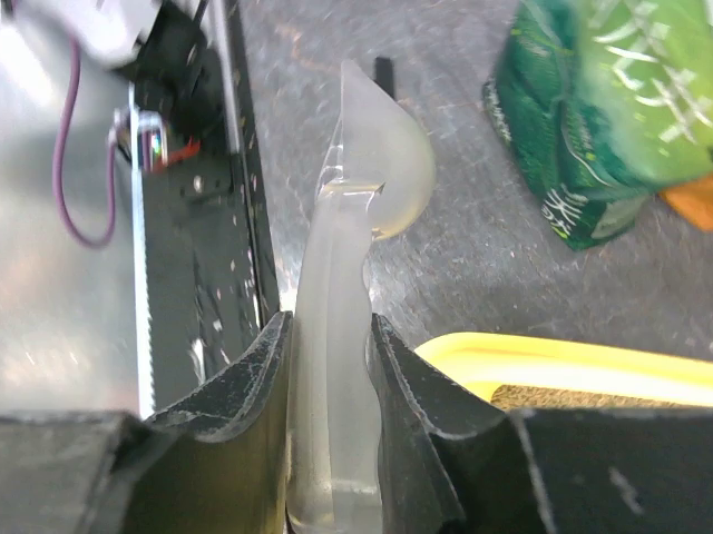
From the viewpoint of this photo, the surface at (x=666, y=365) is 33 centimetres away.
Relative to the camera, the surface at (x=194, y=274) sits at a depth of 49 centimetres.
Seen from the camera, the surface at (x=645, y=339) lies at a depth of 43 centimetres.
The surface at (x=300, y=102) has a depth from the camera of 54 centimetres.
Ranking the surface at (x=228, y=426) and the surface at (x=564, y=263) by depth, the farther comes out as the surface at (x=564, y=263).
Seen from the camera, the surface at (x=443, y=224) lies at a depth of 48 centimetres.
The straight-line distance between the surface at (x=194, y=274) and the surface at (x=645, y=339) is 43 centimetres.
